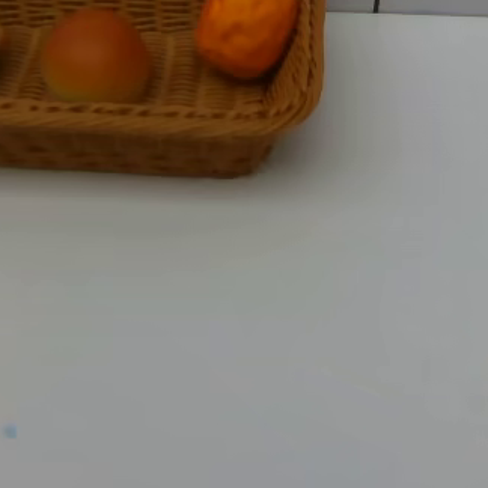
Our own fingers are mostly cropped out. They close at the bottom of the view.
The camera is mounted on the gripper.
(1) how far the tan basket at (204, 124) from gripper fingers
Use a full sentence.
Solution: The distance separating the tan basket at (204, 124) from the fingertips is 38.6 cm.
